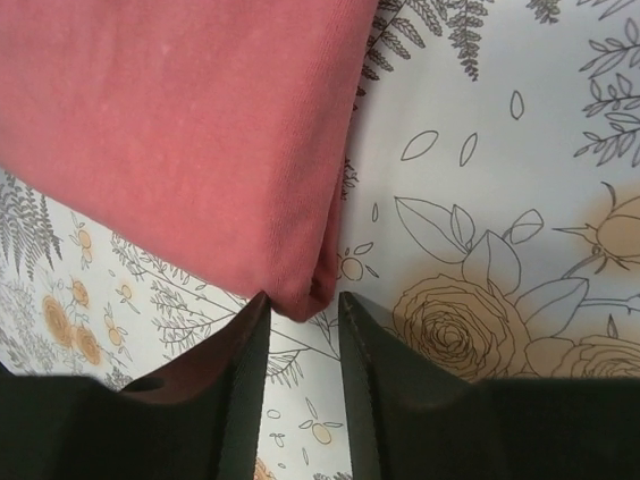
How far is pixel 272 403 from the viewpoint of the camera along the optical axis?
19.1 centimetres

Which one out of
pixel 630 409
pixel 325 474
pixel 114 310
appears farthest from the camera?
pixel 114 310

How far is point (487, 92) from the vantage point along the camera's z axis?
0.358 feet

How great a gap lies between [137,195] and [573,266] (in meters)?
0.151

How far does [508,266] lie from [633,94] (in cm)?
4.7

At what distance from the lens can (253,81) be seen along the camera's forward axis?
128mm

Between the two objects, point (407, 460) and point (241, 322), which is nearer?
point (407, 460)

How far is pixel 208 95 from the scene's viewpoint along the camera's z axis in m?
0.141

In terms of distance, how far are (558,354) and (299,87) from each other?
0.097 meters

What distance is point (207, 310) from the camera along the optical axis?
0.200 m

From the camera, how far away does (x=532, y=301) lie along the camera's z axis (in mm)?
116

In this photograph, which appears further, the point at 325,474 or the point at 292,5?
the point at 325,474

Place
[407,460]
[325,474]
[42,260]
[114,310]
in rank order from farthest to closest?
[42,260]
[114,310]
[325,474]
[407,460]

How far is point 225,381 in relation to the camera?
0.077m

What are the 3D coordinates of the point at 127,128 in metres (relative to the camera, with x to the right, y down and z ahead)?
(-0.074, -0.043, 0.169)

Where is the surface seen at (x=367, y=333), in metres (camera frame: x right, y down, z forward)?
(0.011, 0.022, 0.105)

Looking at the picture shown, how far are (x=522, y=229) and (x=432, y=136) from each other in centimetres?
3.3

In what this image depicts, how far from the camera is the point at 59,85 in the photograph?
0.191 metres

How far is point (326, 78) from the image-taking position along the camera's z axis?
0.379 ft

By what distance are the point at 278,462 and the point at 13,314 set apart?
29.3 centimetres

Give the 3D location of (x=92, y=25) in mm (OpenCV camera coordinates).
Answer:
(-87, -82, 167)

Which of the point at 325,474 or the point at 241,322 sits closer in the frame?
the point at 241,322
